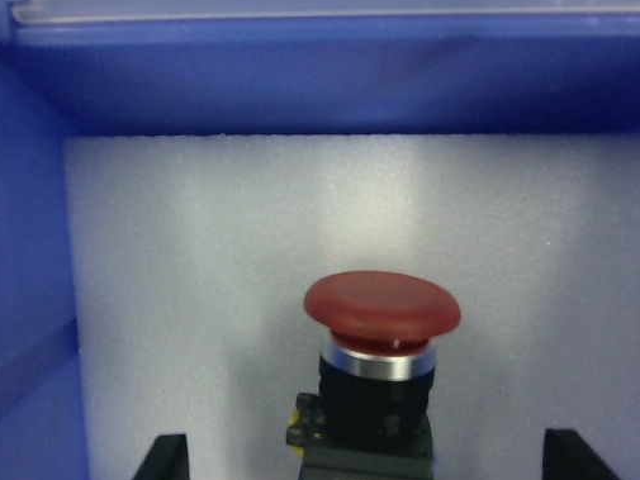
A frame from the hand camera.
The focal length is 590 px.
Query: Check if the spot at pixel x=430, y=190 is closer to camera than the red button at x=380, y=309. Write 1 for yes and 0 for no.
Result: 0
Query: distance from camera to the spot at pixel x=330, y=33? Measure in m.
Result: Maybe 0.125 metres.
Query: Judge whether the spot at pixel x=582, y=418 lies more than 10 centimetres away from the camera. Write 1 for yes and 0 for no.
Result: 1
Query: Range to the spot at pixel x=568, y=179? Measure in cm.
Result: The depth is 16.4 centimetres.
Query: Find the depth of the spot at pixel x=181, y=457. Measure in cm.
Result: That's 13.9 centimetres.
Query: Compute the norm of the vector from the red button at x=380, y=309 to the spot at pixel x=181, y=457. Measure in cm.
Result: Looks like 5.9 centimetres.
